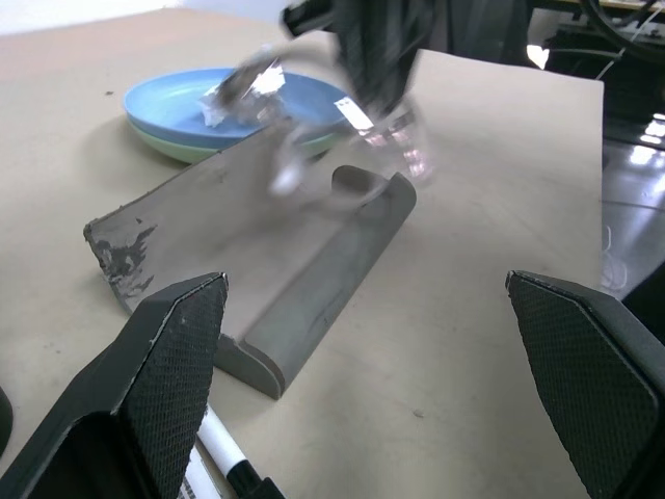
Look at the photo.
> depth from camera for the spot at (289, 346)
A: 17 in B: 6 in C: 10 in
B
> depth from camera for the spot at (564, 245)
A: 5 in B: 10 in
B
> depth from camera for the spot at (203, 88)
A: 4 in B: 25 in C: 8 in D: 14 in
D
> depth from camera for the spot at (590, 235)
A: 30 in B: 21 in C: 10 in D: 14 in
C
> depth from camera for the spot at (474, 145)
A: 8 in B: 4 in C: 14 in
C
